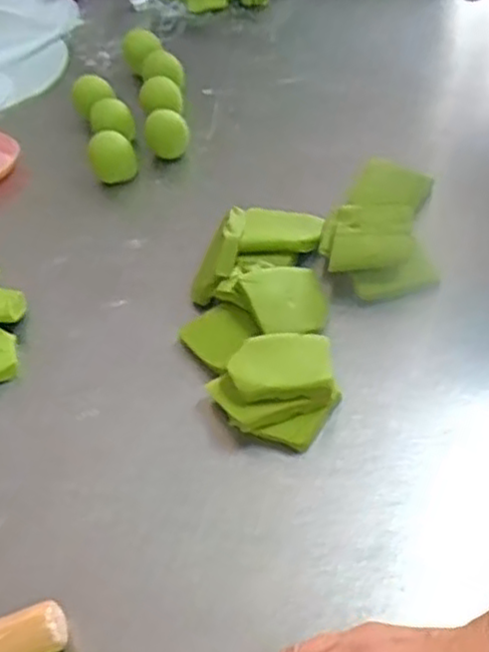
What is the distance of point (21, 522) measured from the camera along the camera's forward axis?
1.654ft

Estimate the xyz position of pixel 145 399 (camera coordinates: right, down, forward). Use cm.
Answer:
(-7.5, 5.6, 56.7)

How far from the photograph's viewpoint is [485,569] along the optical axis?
45.4 cm

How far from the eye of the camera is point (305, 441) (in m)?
0.517

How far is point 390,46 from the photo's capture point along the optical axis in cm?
87.2

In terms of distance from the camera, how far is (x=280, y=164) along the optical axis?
2.336 ft

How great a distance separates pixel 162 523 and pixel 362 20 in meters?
0.661

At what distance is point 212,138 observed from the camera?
780mm

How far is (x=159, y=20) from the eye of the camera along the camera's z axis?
3.242 feet

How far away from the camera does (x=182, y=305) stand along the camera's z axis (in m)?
0.629

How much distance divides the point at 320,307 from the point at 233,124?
0.282m

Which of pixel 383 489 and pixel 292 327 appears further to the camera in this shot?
pixel 292 327

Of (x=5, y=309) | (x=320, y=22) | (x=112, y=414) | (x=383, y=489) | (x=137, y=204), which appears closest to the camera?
(x=383, y=489)

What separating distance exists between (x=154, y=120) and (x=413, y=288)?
32.9 cm

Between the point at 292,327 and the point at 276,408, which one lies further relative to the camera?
the point at 292,327

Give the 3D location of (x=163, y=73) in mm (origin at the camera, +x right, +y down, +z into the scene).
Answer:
(-89, -281, 836)

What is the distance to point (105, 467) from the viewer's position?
52.1 cm

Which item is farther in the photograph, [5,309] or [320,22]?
[320,22]

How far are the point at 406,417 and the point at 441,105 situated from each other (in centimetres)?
42.4

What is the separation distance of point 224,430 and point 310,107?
395mm

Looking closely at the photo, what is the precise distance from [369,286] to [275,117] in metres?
0.254

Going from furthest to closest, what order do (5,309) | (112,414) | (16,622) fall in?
(5,309) → (112,414) → (16,622)

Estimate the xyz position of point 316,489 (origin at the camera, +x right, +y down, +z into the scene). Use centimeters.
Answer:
(4.9, 11.2, 49.6)
